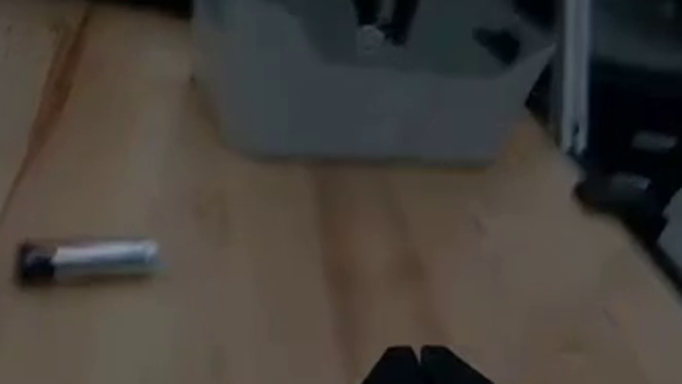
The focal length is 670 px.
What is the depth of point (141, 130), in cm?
34.8
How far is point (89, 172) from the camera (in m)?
0.308
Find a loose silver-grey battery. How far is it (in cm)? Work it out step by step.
Location: (91, 263)
Endpoints: (14, 263), (156, 260)
Apparent size = sqrt((156 - 14)^2 + (263 - 260)^2) = 142 px
Physical size: about 4.9 cm
Depth = focal length * physical size / apparent size = 670 * 4.9 / 142 = 23.1 cm
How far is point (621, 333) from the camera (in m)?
0.322
